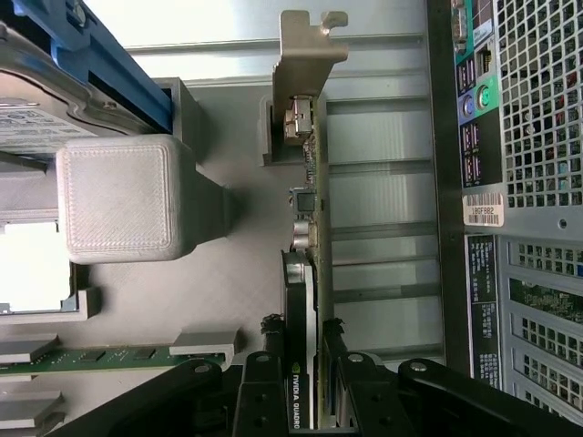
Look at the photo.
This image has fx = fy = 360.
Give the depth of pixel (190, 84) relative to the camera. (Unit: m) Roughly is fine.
Around 0.22 m
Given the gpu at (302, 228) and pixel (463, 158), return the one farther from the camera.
Pixel (463, 158)
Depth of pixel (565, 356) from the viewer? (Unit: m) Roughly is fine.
Around 0.17 m
